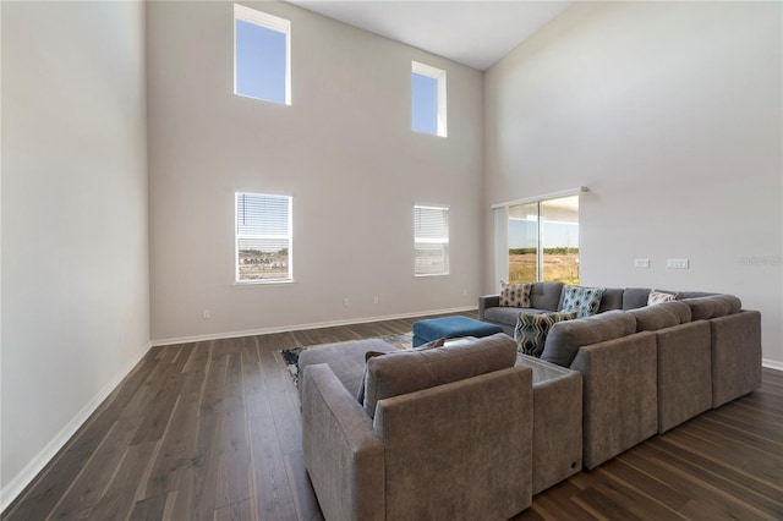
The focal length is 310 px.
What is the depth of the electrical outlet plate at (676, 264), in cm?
402.3
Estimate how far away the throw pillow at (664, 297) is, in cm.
322.1
